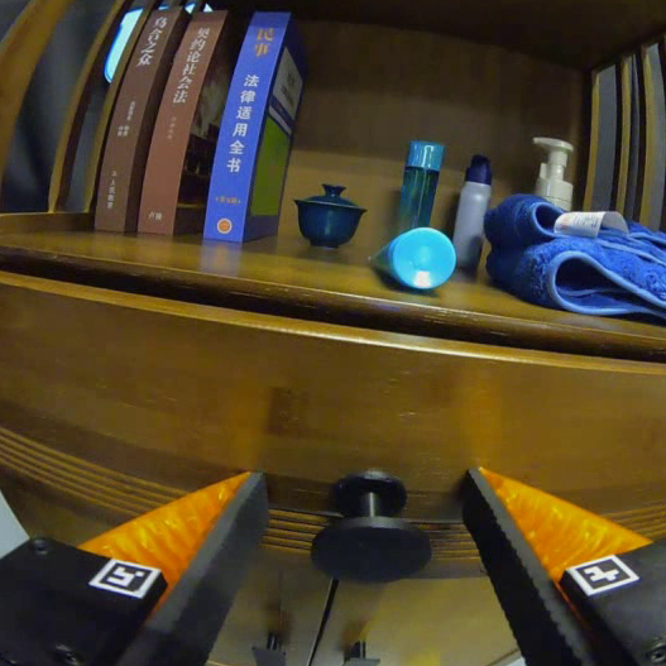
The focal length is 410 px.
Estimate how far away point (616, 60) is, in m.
0.37
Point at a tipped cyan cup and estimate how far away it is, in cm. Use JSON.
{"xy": [420, 259], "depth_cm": 19.2}
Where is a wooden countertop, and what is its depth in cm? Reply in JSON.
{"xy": [258, 278], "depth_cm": 16.5}
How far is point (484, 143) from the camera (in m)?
0.48
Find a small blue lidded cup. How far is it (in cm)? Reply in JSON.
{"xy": [329, 217], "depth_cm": 39.5}
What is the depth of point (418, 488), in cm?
14.3
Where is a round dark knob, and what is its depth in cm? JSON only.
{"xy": [369, 532], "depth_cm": 11.2}
